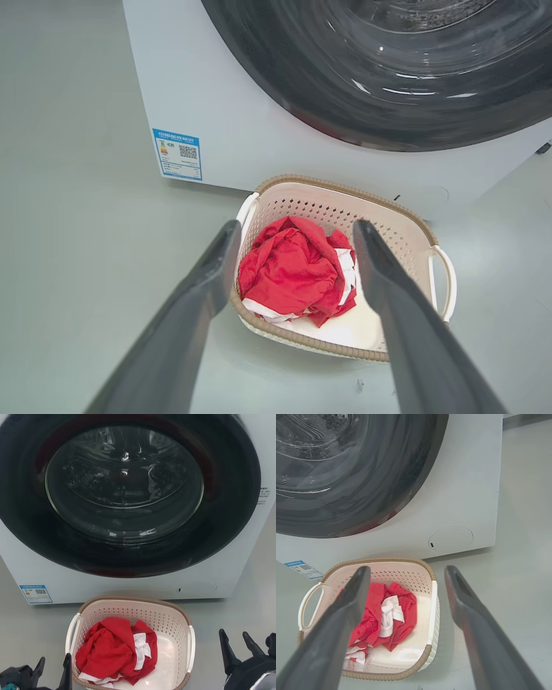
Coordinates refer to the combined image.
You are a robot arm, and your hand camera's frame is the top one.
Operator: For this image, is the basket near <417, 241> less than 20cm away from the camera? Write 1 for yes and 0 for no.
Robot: 0
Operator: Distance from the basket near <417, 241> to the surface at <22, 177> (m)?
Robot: 0.689
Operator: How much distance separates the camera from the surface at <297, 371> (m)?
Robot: 0.422
